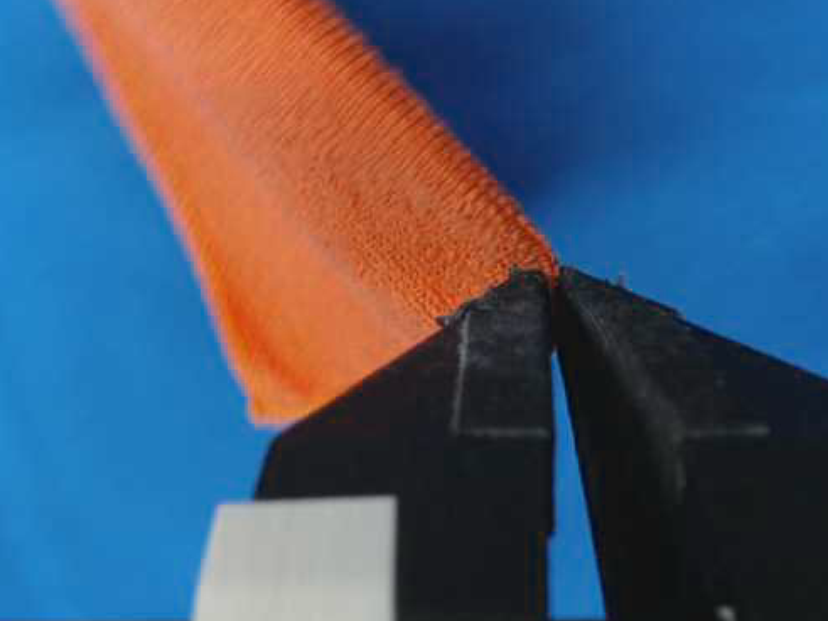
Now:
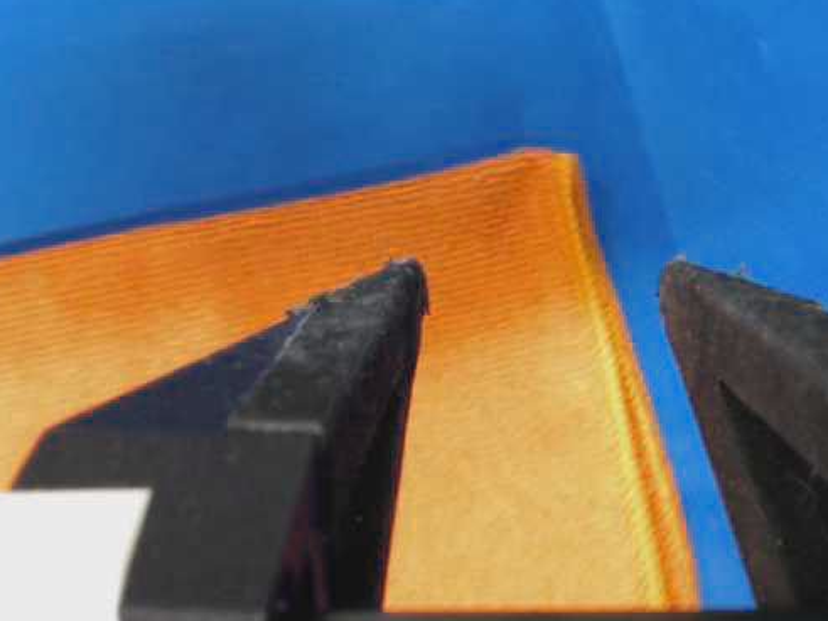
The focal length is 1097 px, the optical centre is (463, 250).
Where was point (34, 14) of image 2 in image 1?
out of view
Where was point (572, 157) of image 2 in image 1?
out of view
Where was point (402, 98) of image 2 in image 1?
out of view
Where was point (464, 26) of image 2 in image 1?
out of view
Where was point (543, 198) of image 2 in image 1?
out of view
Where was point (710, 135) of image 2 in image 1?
out of view
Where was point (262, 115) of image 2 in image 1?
out of view
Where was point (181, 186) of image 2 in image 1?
out of view
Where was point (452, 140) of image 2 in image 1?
out of view
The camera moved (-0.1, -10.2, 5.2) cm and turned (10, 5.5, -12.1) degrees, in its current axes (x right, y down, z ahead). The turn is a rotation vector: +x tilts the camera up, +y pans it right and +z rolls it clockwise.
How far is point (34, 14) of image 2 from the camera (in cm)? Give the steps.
Match in image 1: out of view, so can't triangulate
Depth ~ 28.1 cm
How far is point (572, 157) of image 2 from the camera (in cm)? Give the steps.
Match in image 1: out of view, so can't triangulate
Depth ~ 28.5 cm
